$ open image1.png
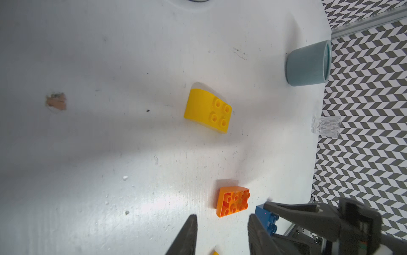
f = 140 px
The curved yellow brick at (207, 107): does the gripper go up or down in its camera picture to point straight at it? up
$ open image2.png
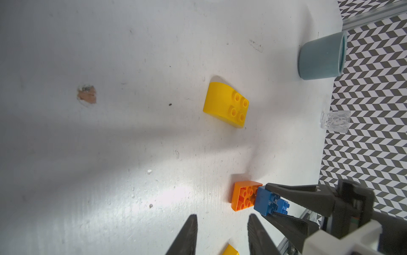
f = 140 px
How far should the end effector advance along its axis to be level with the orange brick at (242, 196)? 8.1 centimetres
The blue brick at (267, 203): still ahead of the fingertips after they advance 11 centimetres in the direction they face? no
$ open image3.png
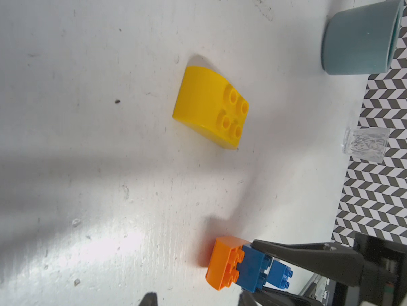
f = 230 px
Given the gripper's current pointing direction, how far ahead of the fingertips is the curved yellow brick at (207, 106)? 8.1 centimetres
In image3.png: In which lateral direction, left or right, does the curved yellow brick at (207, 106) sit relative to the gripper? right
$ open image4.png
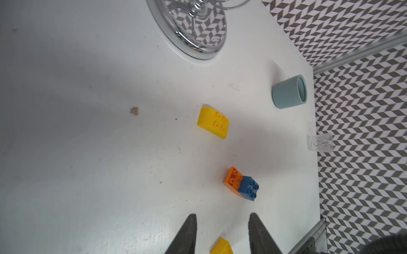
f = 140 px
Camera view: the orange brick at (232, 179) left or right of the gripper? right
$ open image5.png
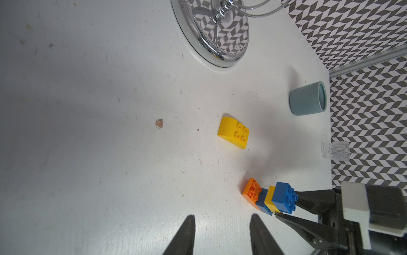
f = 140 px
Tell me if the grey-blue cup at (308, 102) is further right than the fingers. yes
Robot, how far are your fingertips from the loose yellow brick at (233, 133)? 15.8 centimetres
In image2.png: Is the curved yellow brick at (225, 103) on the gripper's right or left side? right
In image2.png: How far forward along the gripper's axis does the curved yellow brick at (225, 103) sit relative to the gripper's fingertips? 9.4 centimetres
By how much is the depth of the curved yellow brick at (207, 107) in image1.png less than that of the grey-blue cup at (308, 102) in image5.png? 21.9 centimetres
